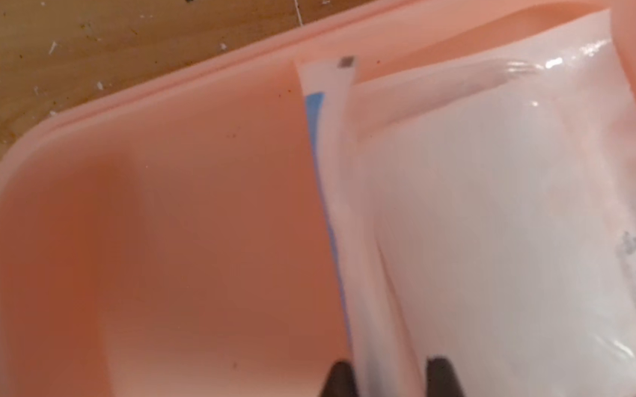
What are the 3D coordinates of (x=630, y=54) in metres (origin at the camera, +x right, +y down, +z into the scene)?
(0.072, -0.030, 0.103)

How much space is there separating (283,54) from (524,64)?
0.057 m

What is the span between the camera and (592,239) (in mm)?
113

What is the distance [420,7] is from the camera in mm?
99

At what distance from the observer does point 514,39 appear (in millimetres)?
112

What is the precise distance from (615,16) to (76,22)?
25.4 centimetres

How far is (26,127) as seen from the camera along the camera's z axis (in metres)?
0.273

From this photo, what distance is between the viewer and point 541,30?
0.361ft

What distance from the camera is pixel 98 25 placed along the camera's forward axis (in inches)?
10.32

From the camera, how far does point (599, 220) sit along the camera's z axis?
112 millimetres

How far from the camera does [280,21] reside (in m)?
0.240

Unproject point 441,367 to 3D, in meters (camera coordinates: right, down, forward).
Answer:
(0.023, 0.028, 0.095)

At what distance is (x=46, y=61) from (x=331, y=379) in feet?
0.797

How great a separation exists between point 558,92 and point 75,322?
0.425ft

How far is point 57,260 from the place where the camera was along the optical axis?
0.456 ft

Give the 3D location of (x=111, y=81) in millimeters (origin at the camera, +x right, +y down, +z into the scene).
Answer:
(-100, -56, 262)
